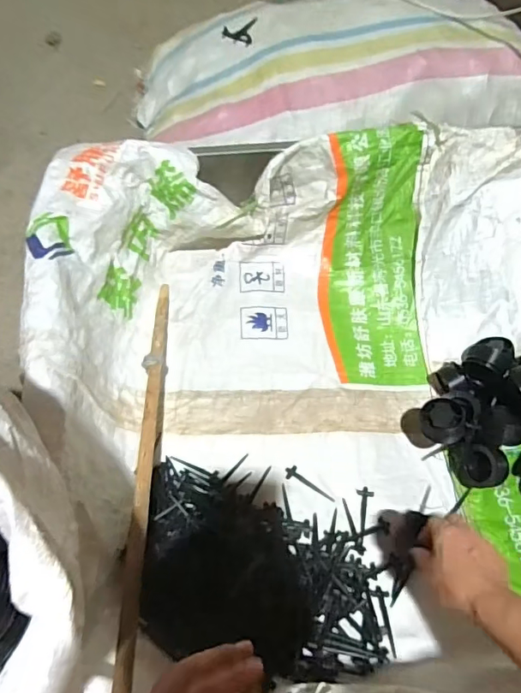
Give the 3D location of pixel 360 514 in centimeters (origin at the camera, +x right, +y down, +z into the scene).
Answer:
(13.7, 23.1, 67.4)

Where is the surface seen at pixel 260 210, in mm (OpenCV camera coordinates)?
(1, -235, 845)

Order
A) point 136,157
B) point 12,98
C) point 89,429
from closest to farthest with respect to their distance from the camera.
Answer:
point 89,429 → point 136,157 → point 12,98

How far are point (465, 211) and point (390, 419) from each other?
14.32 inches

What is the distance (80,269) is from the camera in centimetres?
72.3

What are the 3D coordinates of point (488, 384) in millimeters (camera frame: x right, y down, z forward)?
(336, 56, 721)

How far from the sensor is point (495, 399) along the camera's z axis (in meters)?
0.712

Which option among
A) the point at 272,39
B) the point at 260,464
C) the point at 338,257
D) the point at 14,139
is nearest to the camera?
the point at 260,464

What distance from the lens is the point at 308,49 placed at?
958 millimetres

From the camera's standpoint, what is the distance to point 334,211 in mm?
876

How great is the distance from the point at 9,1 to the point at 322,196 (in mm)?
1525

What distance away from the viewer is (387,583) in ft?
2.036

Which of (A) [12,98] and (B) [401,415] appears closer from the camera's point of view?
(B) [401,415]

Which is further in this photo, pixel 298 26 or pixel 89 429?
pixel 298 26

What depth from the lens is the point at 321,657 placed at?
0.551m

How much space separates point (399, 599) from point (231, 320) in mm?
484

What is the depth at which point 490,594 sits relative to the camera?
0.427 meters

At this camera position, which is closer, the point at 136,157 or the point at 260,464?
the point at 260,464

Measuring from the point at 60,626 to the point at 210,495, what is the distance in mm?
422

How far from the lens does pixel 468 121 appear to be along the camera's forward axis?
0.980m

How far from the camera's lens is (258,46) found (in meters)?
0.977

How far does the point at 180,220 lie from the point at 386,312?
15.41 inches

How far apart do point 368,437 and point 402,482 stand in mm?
81
